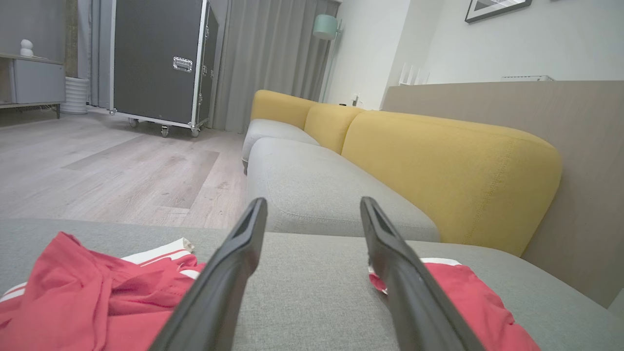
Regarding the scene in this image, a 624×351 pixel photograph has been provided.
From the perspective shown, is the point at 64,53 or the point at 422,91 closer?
the point at 422,91

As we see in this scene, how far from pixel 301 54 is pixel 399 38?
1.91 metres

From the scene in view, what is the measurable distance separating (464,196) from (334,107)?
1.49 m

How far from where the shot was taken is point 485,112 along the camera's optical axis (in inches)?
41.64

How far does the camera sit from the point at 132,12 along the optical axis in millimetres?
1854

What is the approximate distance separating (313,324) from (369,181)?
2.576 ft

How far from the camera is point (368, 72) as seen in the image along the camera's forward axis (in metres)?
2.14

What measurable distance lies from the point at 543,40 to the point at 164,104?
8.867 ft

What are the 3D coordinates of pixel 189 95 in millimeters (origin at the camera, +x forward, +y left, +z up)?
(2177, 1135, 843)

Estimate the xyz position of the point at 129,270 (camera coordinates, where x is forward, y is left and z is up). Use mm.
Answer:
(214, 169, -77)

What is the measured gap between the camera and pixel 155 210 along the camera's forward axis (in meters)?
1.05

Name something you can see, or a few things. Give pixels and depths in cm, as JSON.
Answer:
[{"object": "crumpled garment", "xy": [88, 302], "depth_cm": 15.0}, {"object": "folded garment", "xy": [468, 297], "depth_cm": 26.3}, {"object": "black wheeled case", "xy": [161, 64], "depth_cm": 203.0}]

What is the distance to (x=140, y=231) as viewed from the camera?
336 millimetres

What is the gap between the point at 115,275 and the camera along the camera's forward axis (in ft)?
0.62

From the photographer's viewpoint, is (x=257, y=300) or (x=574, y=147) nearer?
(x=257, y=300)

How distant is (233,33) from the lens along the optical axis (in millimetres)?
3011

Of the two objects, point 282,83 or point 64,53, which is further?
point 282,83

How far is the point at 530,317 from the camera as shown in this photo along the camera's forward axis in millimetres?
325
